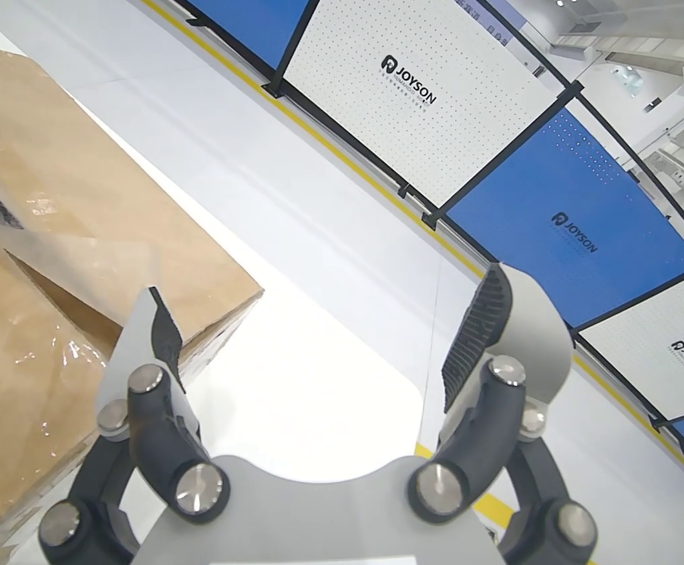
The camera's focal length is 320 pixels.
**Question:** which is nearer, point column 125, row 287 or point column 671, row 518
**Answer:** point column 125, row 287

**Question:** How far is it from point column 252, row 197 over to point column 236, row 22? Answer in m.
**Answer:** 1.43 meters

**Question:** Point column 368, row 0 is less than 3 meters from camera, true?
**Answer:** yes

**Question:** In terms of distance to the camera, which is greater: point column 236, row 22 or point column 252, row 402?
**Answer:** point column 236, row 22

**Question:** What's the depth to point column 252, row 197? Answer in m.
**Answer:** 1.45 meters

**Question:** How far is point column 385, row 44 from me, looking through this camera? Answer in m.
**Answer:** 1.83 meters

